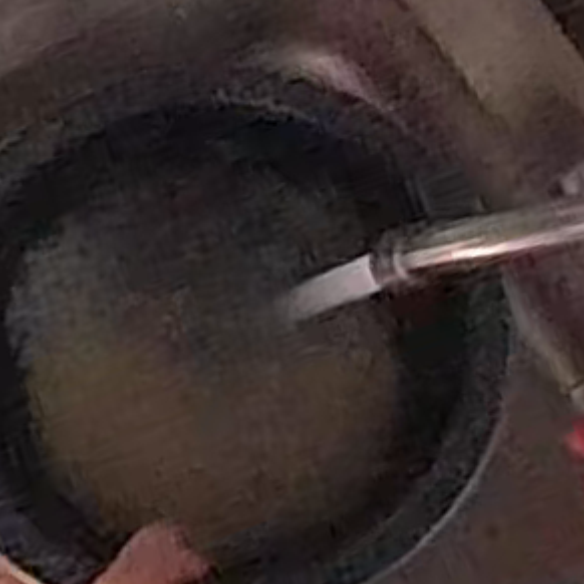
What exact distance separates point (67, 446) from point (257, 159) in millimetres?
156

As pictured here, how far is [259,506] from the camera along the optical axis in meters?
0.655

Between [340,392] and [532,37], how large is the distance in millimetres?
220

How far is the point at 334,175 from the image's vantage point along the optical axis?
26.29 inches

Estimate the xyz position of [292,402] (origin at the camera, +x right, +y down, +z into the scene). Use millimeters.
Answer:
(0, 51, 663)

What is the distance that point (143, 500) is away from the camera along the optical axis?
2.127ft

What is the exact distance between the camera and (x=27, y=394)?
64.2 centimetres

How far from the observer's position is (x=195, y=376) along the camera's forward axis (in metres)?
0.658

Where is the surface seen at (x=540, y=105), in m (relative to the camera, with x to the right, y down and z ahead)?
(0.133, -0.099, 0.739)

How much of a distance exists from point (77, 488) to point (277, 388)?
0.100m

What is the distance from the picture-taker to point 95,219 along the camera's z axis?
0.650 m

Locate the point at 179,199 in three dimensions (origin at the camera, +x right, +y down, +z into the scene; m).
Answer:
(-0.052, -0.043, 0.656)

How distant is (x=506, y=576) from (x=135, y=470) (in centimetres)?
28.1

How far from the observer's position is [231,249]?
0.663m

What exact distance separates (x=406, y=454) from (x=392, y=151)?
14.5 centimetres

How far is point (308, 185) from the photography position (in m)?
0.668

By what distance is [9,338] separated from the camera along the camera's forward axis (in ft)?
2.107

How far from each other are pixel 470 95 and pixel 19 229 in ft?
0.875
